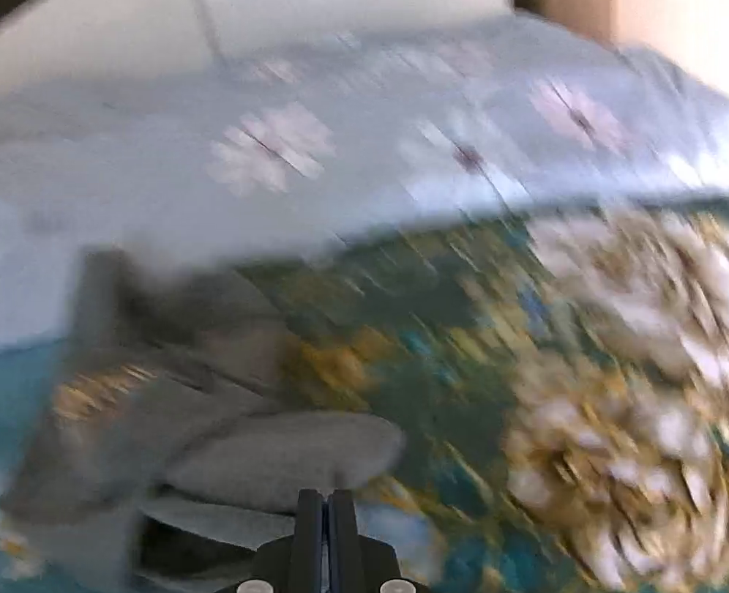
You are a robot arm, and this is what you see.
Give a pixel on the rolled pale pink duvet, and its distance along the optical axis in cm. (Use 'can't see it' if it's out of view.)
can't see it
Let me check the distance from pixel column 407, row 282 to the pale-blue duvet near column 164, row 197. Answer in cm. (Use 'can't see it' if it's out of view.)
Measured in 3D, the distance from pixel column 407, row 282 to the pale-blue duvet near column 164, row 197 is 38 centimetres.
